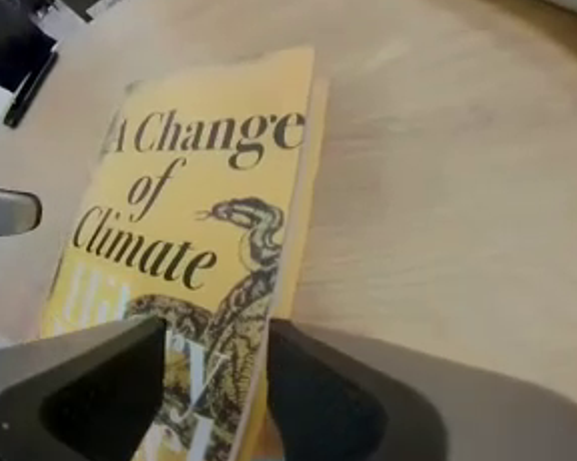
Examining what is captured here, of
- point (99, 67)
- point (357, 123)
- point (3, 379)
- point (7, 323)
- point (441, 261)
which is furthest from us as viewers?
point (99, 67)

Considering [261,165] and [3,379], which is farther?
[261,165]

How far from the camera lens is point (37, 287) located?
0.738ft

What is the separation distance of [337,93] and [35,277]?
12.13 inches

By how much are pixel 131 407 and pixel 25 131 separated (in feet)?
1.632

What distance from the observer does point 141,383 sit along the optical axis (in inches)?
3.18

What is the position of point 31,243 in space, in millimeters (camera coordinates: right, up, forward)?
(-264, -24, 248)

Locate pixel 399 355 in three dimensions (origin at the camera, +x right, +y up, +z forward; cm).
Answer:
(2.9, -3.2, 7.7)

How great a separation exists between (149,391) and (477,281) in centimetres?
13.5

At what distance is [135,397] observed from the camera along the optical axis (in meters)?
0.077

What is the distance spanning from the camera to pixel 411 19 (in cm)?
16.5

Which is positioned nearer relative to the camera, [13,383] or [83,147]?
[13,383]

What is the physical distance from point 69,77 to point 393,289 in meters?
0.481

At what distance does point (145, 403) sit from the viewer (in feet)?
0.273

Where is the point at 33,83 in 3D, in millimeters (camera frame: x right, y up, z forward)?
(-448, 254, 374)

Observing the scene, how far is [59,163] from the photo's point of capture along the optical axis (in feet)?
0.876

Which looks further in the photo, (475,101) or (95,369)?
(475,101)

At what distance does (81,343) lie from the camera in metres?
0.064

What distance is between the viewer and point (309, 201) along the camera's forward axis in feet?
0.521

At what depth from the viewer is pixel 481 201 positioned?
13.5 centimetres

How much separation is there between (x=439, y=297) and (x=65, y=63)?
57.0 centimetres

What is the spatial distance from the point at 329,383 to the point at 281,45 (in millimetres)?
209

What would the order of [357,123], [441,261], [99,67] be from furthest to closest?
[99,67]
[357,123]
[441,261]
